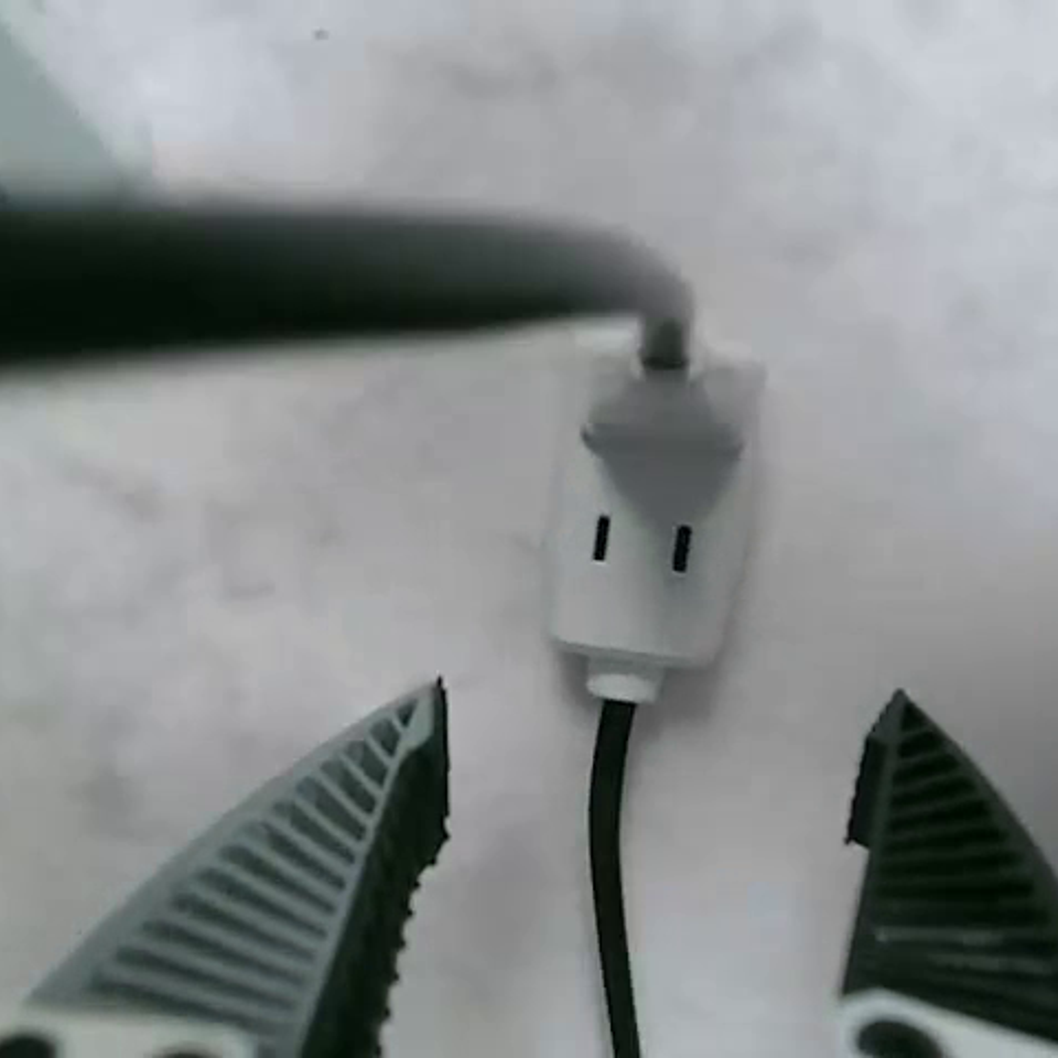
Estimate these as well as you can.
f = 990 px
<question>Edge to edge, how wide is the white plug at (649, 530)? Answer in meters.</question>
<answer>0.031</answer>
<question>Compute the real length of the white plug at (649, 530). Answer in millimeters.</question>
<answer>54</answer>
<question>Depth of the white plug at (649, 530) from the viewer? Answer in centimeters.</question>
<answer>15.8</answer>
